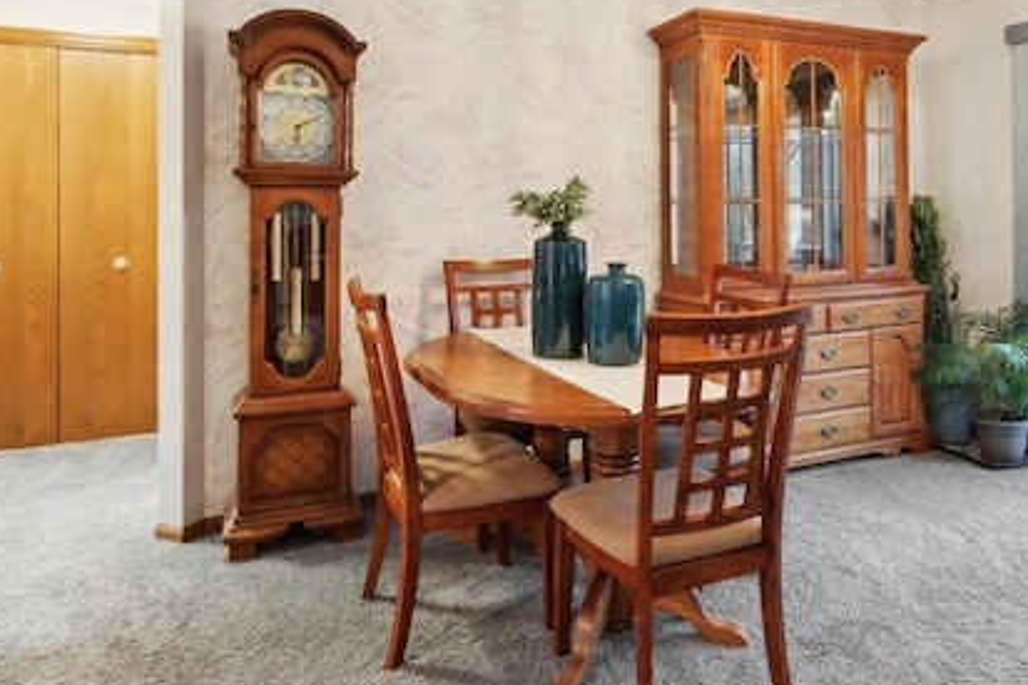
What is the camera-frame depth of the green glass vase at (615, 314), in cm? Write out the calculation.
Edges: (615, 262), (615, 366)
Physical size across the line of sight ~ 30.6 cm
Size in pixels = 366 - 262 = 104 px
Focal length ~ 760 px
Depth = focal length * physical size / size in pixels = 760 * 30.6 / 104 = 223.6 cm
